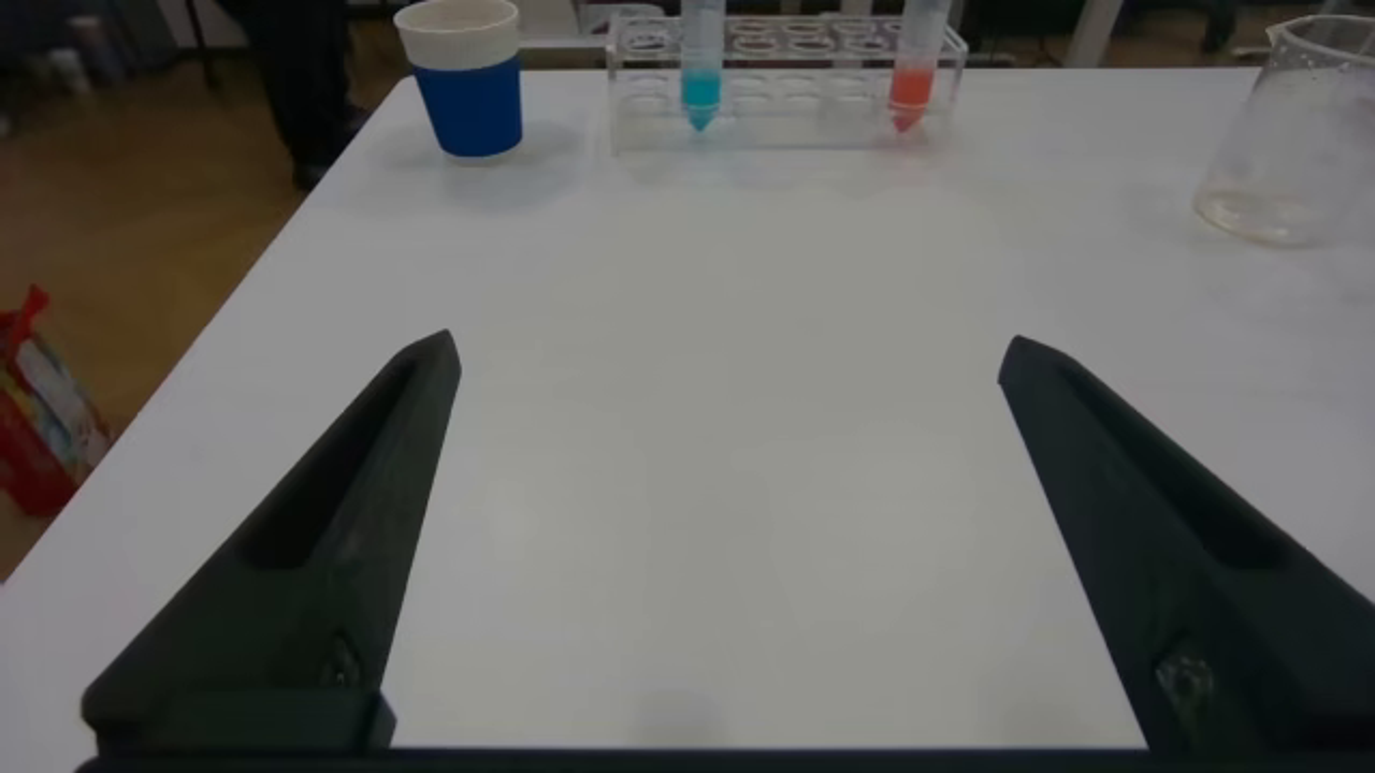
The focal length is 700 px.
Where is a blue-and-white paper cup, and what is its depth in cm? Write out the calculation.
Position in the image: (460, 33)
Opposite edges: (417, 81), (517, 79)
Size in pixels = sqrt((517 - 417)^2 + (81 - 79)^2) = 100 px
Actual size ≈ 6.4 cm
Distance from the camera = focal length * actual size / size in pixels = 700 * 6.4 / 100 = 44.8 cm
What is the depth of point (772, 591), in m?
0.245
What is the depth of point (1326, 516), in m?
0.269
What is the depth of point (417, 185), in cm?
46.0
